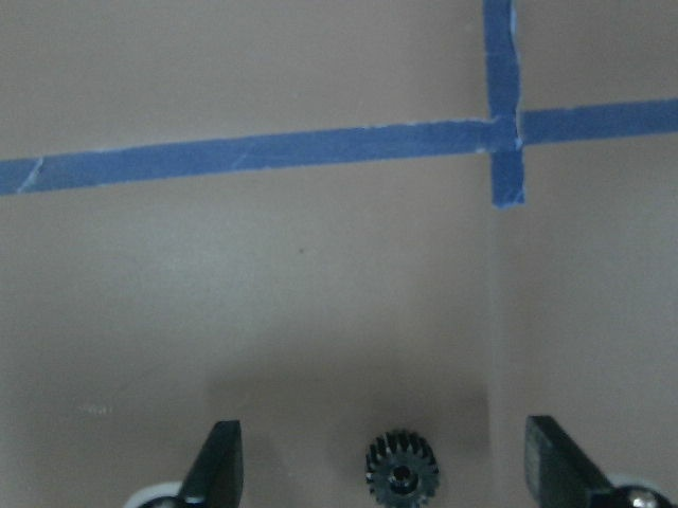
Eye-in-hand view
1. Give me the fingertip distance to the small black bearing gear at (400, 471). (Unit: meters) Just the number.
0.015
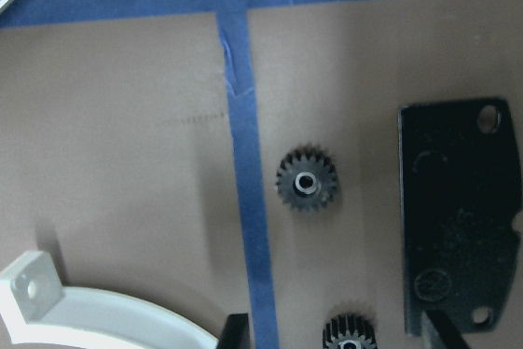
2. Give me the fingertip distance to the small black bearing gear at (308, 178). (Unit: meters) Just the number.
0.059
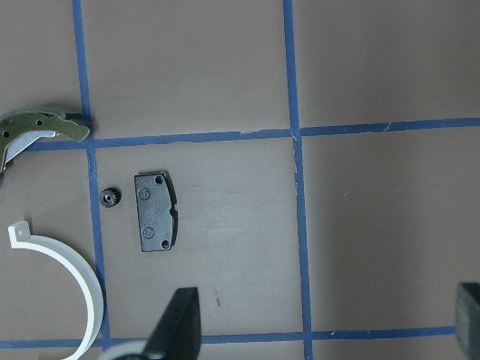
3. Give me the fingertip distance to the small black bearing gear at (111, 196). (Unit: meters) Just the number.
0.388
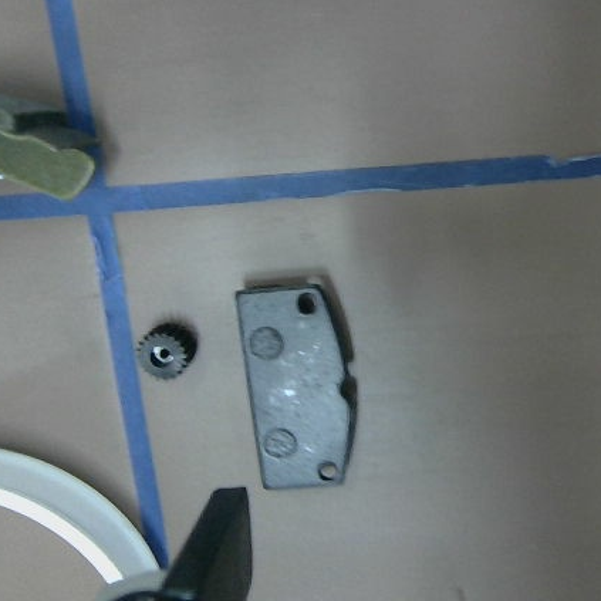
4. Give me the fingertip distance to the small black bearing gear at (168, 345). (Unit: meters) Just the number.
0.148
